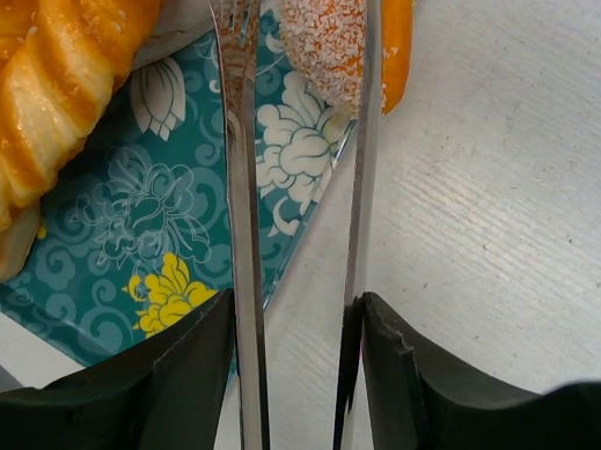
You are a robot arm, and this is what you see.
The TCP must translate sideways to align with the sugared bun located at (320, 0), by 0.3 inches right.
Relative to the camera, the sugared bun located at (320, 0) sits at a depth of 6.8 inches.
